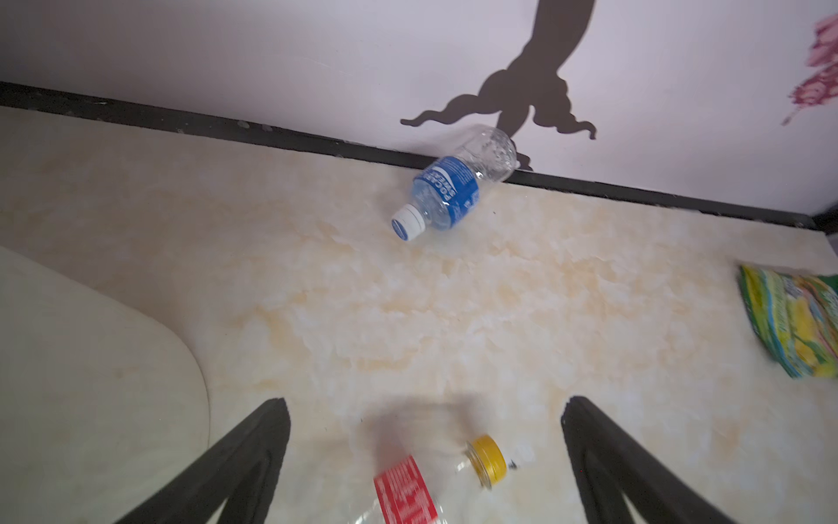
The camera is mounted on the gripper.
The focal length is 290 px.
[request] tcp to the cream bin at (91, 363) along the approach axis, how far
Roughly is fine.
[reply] 6cm.
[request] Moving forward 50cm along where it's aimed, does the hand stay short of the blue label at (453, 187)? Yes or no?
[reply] No.
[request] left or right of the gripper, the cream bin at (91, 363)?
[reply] Left.
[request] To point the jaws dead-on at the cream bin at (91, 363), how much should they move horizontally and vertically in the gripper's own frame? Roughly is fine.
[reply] Left by 18cm and down by 4cm.
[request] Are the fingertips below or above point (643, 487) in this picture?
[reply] Above.
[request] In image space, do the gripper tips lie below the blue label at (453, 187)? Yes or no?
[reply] Yes.
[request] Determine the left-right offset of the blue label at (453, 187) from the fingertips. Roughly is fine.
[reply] Right by 3cm.
